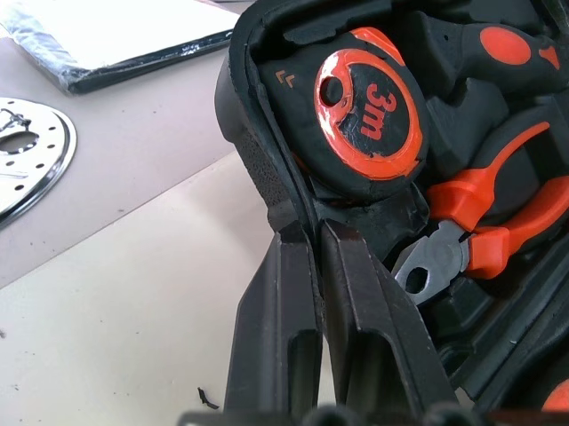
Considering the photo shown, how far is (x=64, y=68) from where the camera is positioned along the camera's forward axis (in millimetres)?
304

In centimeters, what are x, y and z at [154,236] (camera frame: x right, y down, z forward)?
(-7.2, 1.2, 19.7)

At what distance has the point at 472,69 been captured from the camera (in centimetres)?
14.9

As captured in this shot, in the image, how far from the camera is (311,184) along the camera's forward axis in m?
0.105

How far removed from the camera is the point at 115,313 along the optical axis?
0.550ft

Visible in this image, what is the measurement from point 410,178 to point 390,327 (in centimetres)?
6.9

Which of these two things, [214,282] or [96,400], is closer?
[96,400]

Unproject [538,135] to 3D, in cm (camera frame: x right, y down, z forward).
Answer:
(12.2, -3.9, 16.6)

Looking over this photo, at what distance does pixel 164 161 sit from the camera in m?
0.244

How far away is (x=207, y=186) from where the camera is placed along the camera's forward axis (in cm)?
22.1

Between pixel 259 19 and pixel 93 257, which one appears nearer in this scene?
pixel 259 19

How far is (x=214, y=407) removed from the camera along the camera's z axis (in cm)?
14.1

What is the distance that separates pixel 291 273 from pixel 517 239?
12.2cm

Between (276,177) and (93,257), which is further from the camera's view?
(93,257)

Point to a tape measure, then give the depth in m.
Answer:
[368,115], 0.112 m

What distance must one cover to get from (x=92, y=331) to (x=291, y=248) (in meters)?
0.129

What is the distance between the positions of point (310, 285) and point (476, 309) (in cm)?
9.5

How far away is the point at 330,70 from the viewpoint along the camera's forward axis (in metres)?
0.107
